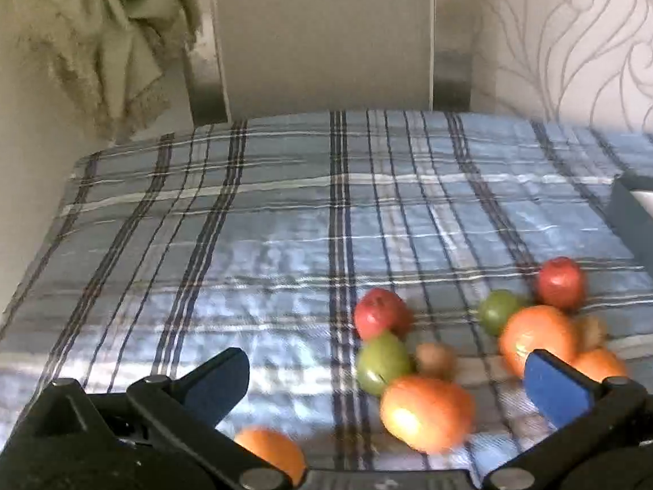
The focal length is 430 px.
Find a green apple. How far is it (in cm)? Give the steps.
Location: (498, 311)
Edges: (482, 327), (514, 293)
Apparent span = √((514 - 482)² + (327 - 293)²) = 47 px
True span ≈ 2.6 cm
Depth = focal length × true span / apparent span = 430 × 2.6 / 47 = 23.8 cm
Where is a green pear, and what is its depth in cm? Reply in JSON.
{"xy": [383, 362], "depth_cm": 19.4}
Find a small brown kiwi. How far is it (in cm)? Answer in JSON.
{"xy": [436, 359], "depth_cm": 19.7}
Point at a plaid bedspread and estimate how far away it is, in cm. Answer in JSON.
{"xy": [287, 239], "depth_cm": 31.3}
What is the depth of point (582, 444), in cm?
6.7
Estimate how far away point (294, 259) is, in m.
0.292
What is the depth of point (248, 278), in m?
0.275
